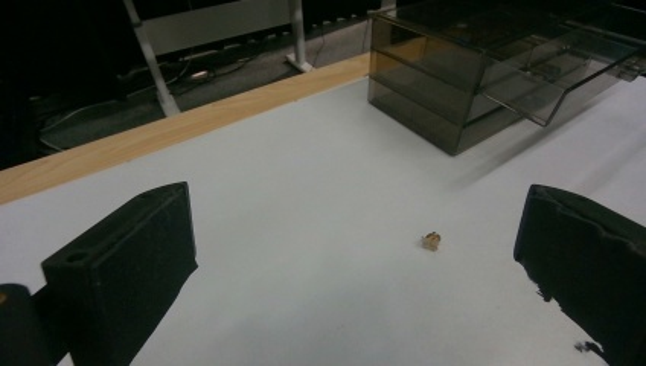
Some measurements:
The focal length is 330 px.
**distance from camera to the smoky drawer box seen at (457, 98) (centimeters)?**
29.4 cm.

**What's the z-distance of point (549, 330) from the camera (centimeters)?**
20.8 cm.

**What depth would a depth sensor at the camera report for point (413, 261) (centimeters)?**
24.7 cm.

**depth of point (567, 180) relative to point (364, 353), how much more
Answer in centimeters.**
10.0 cm.

**Which lies at the greater depth: point (620, 99) or point (11, 109)?**
Point (11, 109).

**In this picture, how far from the camera is point (473, 44) (centimeters)?**
26.8 cm.

